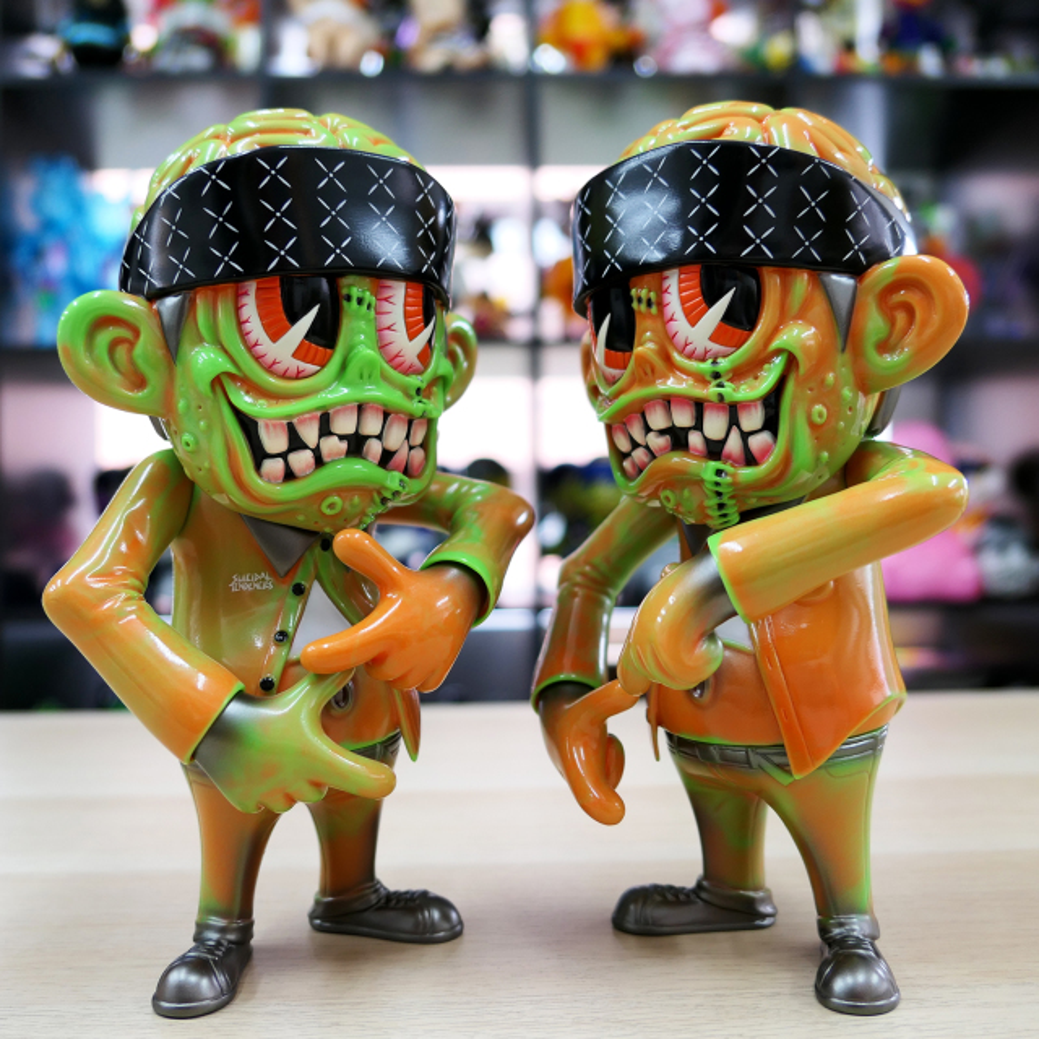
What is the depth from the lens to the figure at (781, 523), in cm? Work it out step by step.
Edge pixels: (793, 108), (718, 932)
Actual span across the line of sight: about 32.0 cm
Span in the image = sqrt((793 - 718)^2 + (932 - 108)^2) = 827 px
Focal length: about 1240 px
Distance from the camera = focal length * actual span / span in the image = 1240 * 32.0 / 827 = 48.0 cm
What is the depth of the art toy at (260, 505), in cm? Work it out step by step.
Edge pixels: (218, 122), (430, 940)
Actual span across the line of sight: about 33.0 cm
Span in the image = sqrt((430 - 218)^2 + (940 - 122)^2) = 845 px
Distance from the camera = focal length * actual span / span in the image = 1240 * 33.0 / 845 = 48.4 cm
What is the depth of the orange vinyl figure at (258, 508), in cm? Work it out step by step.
Edge pixels: (212, 125), (424, 943)
Actual span across the line of sight: about 33.0 cm
Span in the image = sqrt((424 - 212)^2 + (943 - 125)^2) = 845 px
Distance from the camera = focal length * actual span / span in the image = 1240 * 33.0 / 845 = 48.4 cm
